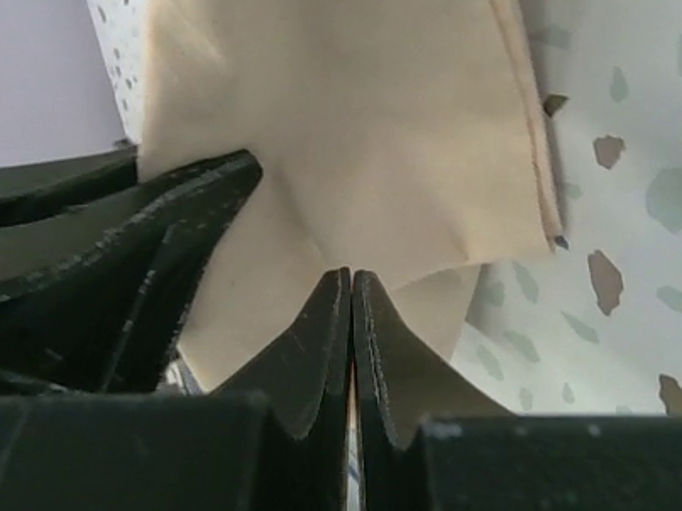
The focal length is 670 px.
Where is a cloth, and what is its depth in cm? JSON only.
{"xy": [335, 32], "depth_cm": 17.0}
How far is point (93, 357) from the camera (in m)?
0.17
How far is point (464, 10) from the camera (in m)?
0.17
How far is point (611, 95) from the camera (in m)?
0.17
